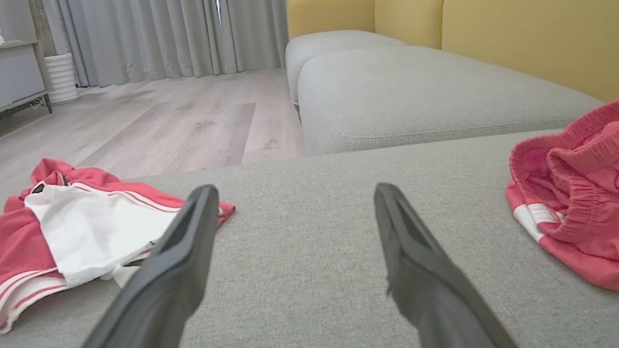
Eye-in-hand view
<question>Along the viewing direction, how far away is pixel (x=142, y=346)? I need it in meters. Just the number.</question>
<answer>0.06</answer>
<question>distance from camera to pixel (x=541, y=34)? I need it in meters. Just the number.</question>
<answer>1.02</answer>
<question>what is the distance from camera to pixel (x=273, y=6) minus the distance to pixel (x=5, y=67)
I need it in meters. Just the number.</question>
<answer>1.31</answer>
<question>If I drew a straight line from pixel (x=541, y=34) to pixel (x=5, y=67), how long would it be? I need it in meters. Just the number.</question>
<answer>2.69</answer>
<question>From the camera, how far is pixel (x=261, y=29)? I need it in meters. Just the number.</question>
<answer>3.61</answer>
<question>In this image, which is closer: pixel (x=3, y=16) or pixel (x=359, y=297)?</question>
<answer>pixel (x=359, y=297)</answer>
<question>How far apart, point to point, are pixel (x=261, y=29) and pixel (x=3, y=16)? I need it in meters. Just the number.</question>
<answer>1.99</answer>
